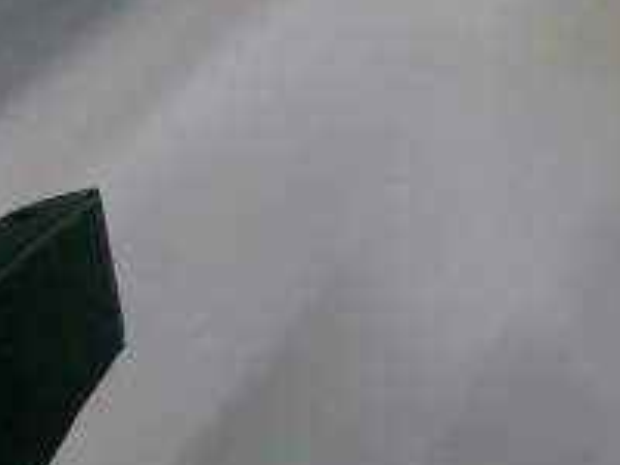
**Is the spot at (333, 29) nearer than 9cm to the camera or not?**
No

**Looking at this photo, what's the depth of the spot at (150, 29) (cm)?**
Somewhere near 17.9cm.

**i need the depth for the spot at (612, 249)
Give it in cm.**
It's roughly 12.8cm from the lens.

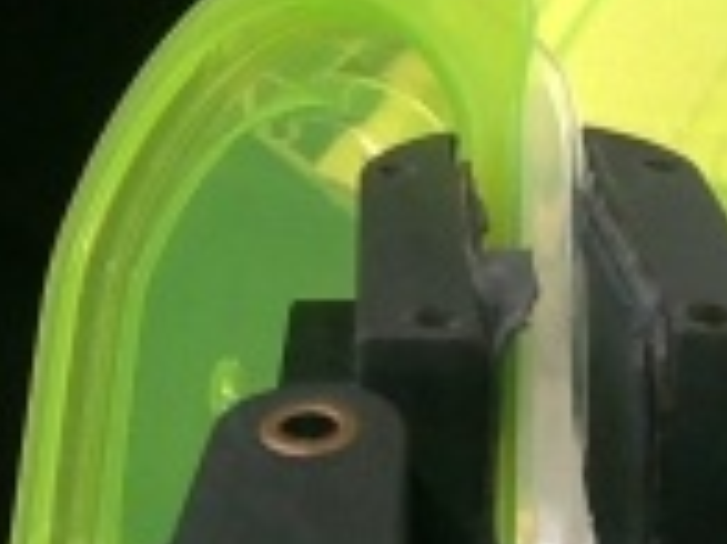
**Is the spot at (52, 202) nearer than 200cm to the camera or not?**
Yes

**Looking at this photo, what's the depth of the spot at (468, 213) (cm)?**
Somewhere near 9.9cm.

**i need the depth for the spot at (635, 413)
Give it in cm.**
It's roughly 8.1cm from the lens.

